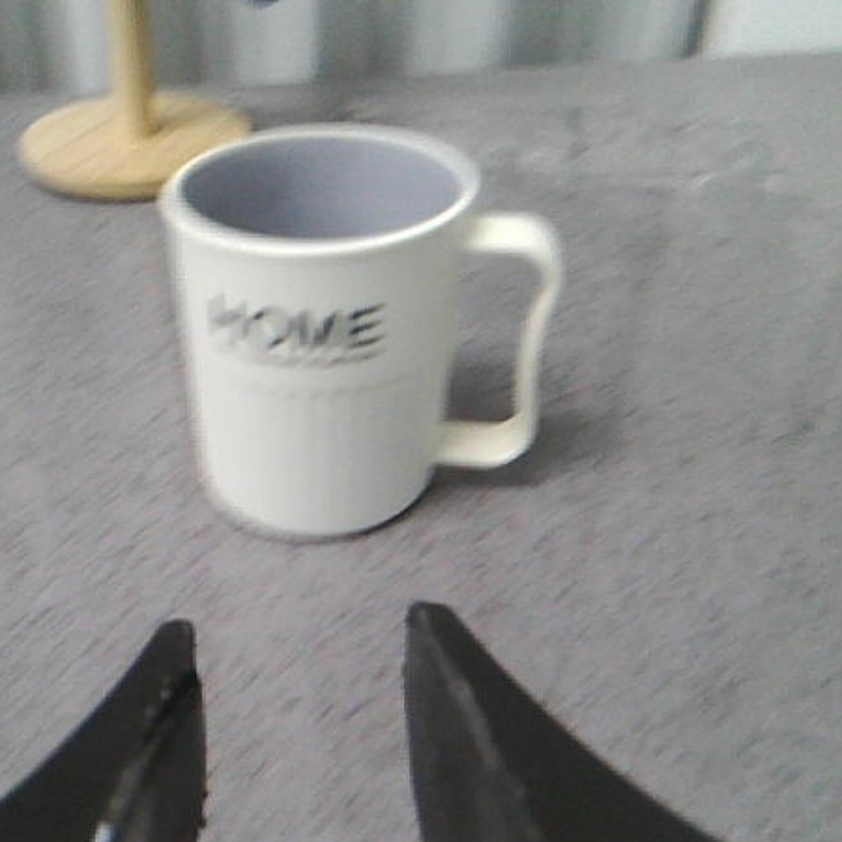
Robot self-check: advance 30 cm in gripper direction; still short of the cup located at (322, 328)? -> no
